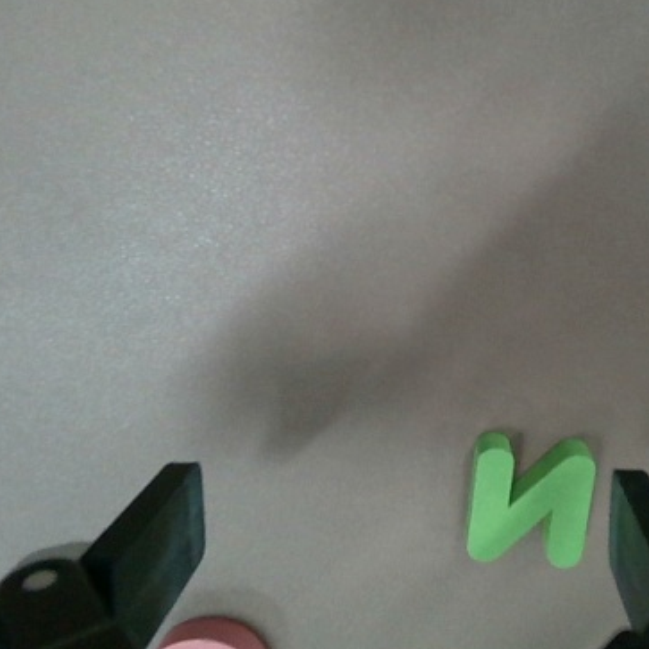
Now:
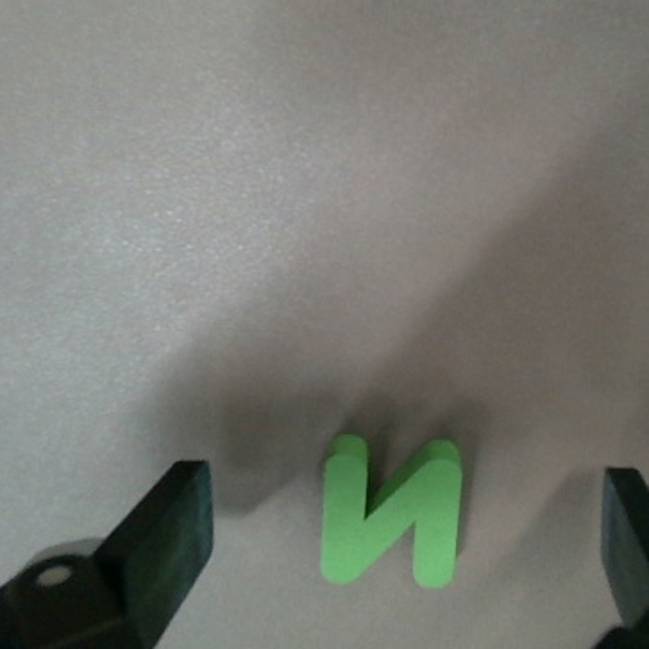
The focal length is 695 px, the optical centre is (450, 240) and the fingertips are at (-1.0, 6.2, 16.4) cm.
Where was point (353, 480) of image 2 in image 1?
[501, 472]
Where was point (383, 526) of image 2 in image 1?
[524, 512]
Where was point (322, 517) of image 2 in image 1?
[470, 503]
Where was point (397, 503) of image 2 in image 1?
[538, 493]
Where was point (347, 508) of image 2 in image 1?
[493, 496]
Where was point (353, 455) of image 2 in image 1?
[502, 450]
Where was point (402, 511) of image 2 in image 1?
[542, 500]
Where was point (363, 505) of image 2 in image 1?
[508, 493]
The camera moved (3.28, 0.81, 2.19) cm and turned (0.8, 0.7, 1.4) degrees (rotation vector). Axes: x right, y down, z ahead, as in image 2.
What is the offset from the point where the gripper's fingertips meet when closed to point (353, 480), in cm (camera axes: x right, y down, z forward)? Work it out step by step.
Same point in image 1: (501, 472)
Lens distortion: small
Without the rotation = (501, 472) rotated by (-0.8, -0.7, -1.4) degrees = (498, 481)
Disparity in x = 498 − 353 = 145 px
Pixels from centre = 498 − 450 = 48 px
Depth = (focal length × move right − pixels from centre × move ahead) ÷ disparity = (695 × 3.28 − 48 × 2.19) ÷ 145 = (2279.6 − 105.12) ÷ 145 = 2174.48 ÷ 145 = 15.0 cm
Right of the camera = (x − centre x) × depth ÷ focal length = (353 − 450) × 15.0 ÷ 695 = -2.1 cm
Down from the camera = (y − centre y) × depth ÷ focal length = (480 − 240) × 15.0 ÷ 695 = 5.2 cm
From the fingertips = (right, down, depth) − fingertips = (-2.1, 5.2, 15.0) − (-1.0, 6.2, 16.4) = (-1.1, -1.0, -1.4) cm
If I closed now, would that point be between the fingertips? maybe
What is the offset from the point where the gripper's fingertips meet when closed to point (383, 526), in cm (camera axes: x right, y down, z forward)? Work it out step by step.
Same point in image 1: (524, 512)
Lens distortion: small
Without the rotation = (524, 512) rotated by (-0.8, -0.7, -1.4) degrees = (523, 521)
Disparity in x = 523 − 383 = 140 px
Pixels from centre = 523 − 450 = 73 px
Depth = (focal length × move right − pixels from centre × move ahead) ÷ disparity = (695 × 3.28 − 73 × 2.19) ÷ 140 = (2279.6 − 159.87) ÷ 140 = 2119.73 ÷ 140 = 15.1 cm
Right of the camera = (x − centre x) × depth ÷ focal length = (383 − 450) × 15.1 ÷ 695 = -1.5 cm
Down from the camera = (y − centre y) × depth ÷ focal length = (526 − 240) × 15.1 ÷ 695 = 6.2 cm
From the fingertips = (right, down, depth) − fingertips = (-1.5, 6.2, 15.1) − (-1.0, 6.2, 16.4) = (-0.5, 0.0, -1.3) cm
If I closed now, would that point be between the fingertips? yes
